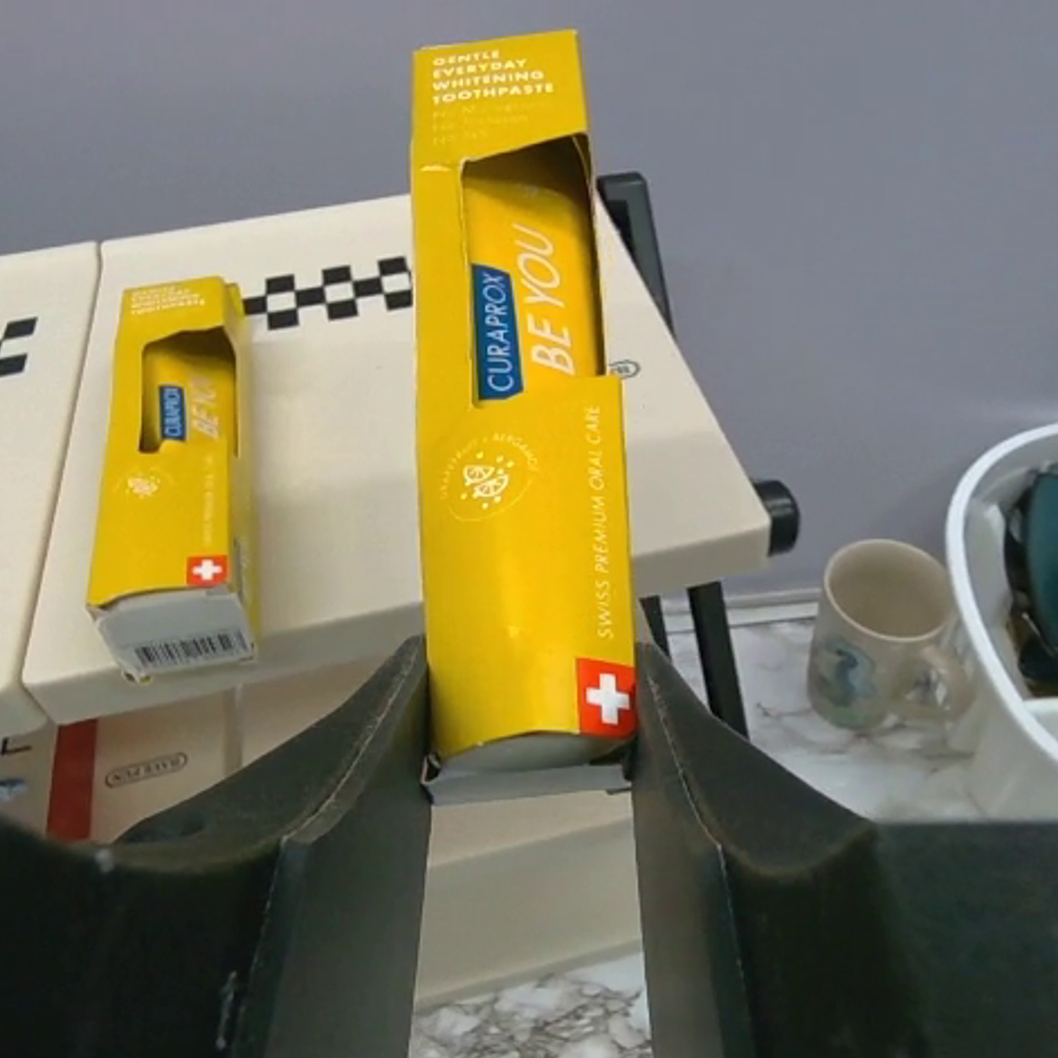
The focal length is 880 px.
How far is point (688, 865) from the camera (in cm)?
7.1
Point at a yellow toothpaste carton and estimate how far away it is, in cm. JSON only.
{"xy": [171, 578], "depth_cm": 22.3}
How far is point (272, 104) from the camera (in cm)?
44.9
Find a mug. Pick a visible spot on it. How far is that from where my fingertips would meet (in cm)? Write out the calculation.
Where the fingertips would meet: at (541, 661), depth ≈ 14.9 cm
Mug: at (883, 661), depth ≈ 62.5 cm
Forward = object depth − fingertip depth = 62.5 − 14.9 = 47.6 cm
Right of the fingertips ≈ 22.4 cm
Down from the fingertips ≈ 6.1 cm
Straight-line distance = √(forward² + right² + down²) = √(47.6² + 22.4² + 6.1²) = 53.0 cm
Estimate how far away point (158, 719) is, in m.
0.472
